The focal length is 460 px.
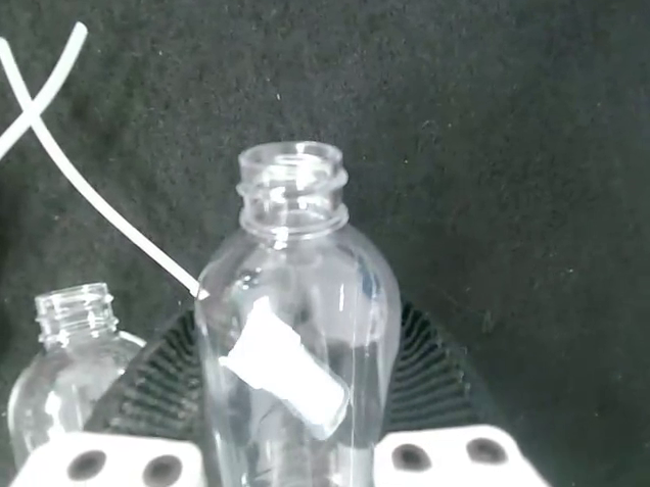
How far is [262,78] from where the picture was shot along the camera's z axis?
0.146 m

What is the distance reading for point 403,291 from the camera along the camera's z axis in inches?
6.06

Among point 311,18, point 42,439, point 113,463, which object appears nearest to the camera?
point 113,463

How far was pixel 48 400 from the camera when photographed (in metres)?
0.121

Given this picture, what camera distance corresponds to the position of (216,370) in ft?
0.335

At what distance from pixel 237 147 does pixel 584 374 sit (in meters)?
0.137

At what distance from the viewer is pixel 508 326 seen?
0.156 metres

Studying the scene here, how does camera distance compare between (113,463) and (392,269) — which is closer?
(113,463)

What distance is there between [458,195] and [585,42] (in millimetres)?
62

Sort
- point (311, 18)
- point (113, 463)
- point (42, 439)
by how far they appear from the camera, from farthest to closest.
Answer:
1. point (311, 18)
2. point (42, 439)
3. point (113, 463)

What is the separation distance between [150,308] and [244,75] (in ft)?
0.267

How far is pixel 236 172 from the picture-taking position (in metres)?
0.149

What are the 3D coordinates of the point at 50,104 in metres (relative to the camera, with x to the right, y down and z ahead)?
(-0.086, -0.044, 0.145)

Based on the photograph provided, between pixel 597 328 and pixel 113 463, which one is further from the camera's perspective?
pixel 597 328

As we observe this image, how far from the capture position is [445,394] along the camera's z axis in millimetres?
92

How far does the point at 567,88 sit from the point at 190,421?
14.5 centimetres

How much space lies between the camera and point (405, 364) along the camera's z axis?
0.333 ft

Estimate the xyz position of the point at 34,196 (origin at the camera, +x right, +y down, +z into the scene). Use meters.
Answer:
(-0.093, -0.015, 0.147)

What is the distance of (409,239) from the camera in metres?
0.152

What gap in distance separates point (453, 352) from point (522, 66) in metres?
0.098

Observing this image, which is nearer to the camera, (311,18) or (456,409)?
(456,409)

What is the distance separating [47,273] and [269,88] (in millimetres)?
93

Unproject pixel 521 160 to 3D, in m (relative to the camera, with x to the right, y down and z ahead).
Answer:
(0.063, -0.027, 0.151)
